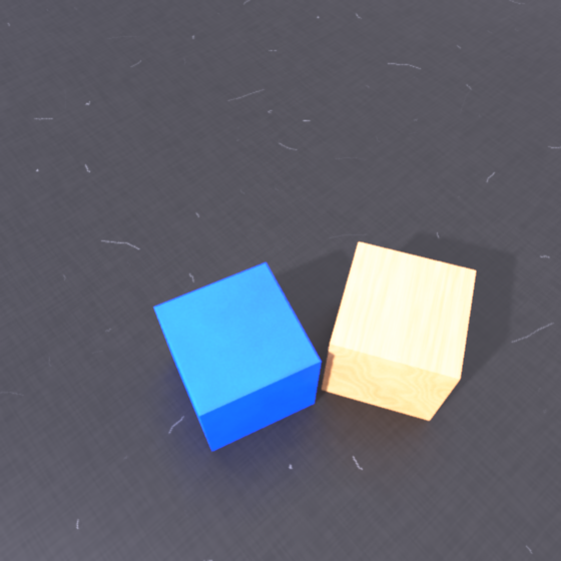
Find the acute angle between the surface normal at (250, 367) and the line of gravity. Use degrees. 0 deg
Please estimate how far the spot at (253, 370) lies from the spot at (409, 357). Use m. 0.062 meters
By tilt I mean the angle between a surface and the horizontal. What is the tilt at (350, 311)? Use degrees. 0 deg
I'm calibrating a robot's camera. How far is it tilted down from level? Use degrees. 59 deg
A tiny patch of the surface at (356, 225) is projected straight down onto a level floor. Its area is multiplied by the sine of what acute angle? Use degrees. 90 deg
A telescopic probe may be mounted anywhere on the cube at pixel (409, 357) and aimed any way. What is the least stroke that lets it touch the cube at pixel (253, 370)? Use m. 0.007 meters
